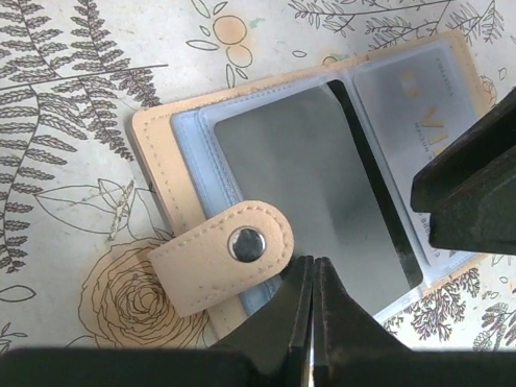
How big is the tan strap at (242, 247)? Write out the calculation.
Physical span: about 4.2 cm
Edges: (164, 288), (288, 223)
Span in pixels = sqrt((288 - 164)^2 + (288 - 223)^2) = 140 px
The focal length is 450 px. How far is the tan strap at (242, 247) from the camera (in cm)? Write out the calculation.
Distance from the camera = focal length * physical span / span in pixels = 450 * 4.2 / 140 = 13.5 cm
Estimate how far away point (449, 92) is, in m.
0.21
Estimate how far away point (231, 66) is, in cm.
16.2
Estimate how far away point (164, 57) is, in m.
0.15
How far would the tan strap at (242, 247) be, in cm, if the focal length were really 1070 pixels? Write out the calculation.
Distance from the camera = focal length * physical span / span in pixels = 1070 * 4.2 / 140 = 32.1 cm
